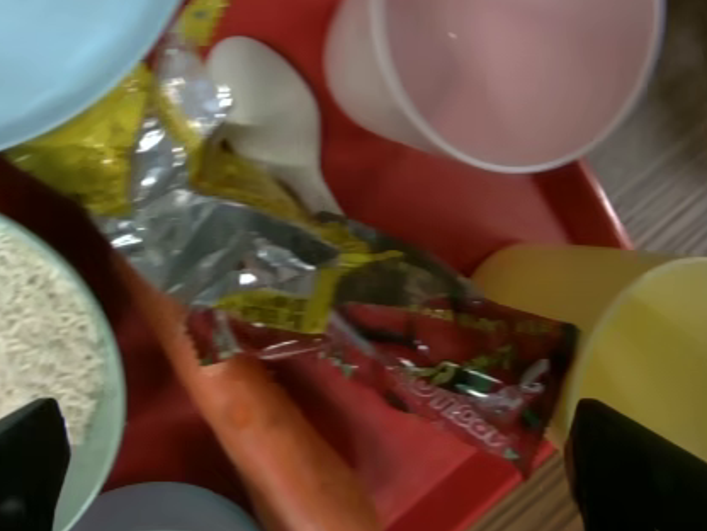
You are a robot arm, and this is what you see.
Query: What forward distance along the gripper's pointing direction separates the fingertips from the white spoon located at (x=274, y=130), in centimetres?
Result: 12.0
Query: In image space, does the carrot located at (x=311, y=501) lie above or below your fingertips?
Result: below
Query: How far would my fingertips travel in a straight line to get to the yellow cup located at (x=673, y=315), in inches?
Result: 5.8
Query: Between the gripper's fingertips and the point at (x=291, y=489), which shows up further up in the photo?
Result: the gripper's fingertips
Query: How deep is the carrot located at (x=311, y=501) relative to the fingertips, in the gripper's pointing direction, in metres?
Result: 0.058
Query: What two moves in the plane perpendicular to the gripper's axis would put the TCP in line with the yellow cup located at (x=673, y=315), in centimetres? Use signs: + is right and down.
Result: (11.8, 3.4)
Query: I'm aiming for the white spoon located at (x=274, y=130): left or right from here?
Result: left
